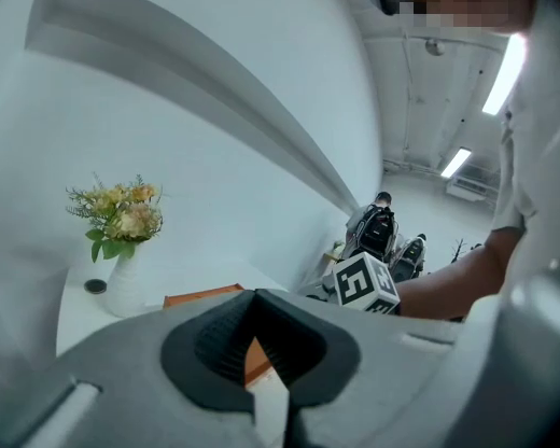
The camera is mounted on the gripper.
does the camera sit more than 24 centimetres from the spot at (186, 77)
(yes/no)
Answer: Yes.
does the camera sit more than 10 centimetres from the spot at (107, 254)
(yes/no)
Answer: Yes.
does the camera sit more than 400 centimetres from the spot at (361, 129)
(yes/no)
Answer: No.
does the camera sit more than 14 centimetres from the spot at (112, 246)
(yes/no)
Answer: Yes.
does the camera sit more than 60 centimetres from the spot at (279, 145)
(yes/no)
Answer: Yes.
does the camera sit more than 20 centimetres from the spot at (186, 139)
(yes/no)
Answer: Yes.
